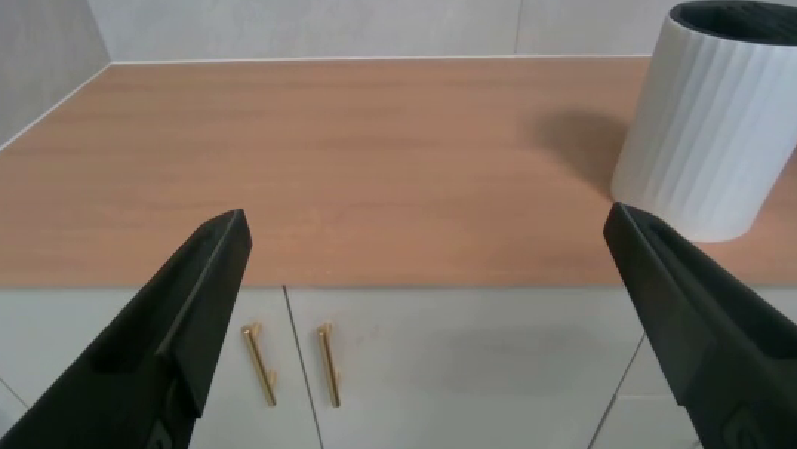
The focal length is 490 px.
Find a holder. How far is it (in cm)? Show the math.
Pixel: (729, 120)
Edge pixels: (648, 68), (795, 146)
Size in the image = sqrt((795 - 648)^2 + (146 - 68)^2) = 166 px
Actual size ≈ 14.6 cm
Distance from the camera = focal length * actual size / size in the image = 490 * 14.6 / 166 = 43.1 cm
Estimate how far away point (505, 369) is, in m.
0.590
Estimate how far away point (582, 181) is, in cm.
58.9
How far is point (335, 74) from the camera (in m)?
0.876
